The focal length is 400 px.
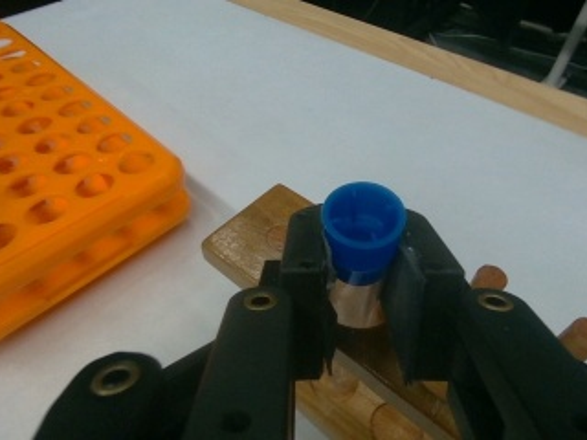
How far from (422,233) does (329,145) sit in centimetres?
20.7

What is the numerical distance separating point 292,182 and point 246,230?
140 millimetres

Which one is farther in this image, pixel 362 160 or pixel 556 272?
pixel 362 160

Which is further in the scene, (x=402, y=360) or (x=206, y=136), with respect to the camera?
(x=206, y=136)

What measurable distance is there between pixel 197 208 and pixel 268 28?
0.252 metres

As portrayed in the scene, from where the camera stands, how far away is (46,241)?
0.561 ft

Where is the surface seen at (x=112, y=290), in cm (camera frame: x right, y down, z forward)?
(-9.3, 3.6, 21.0)

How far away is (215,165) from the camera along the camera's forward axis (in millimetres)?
272

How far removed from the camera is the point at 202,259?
222 millimetres

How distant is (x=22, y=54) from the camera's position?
0.279m

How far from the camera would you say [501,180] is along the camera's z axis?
0.842 feet

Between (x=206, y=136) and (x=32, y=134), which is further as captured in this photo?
(x=206, y=136)

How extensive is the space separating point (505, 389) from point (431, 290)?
0.021m

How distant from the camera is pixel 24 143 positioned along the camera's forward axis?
8.39 inches

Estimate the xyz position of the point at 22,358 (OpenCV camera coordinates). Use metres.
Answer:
(-0.123, 0.063, 0.188)

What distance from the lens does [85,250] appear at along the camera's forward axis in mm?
193

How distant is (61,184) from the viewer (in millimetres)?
193

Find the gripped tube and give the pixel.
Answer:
(362, 241)
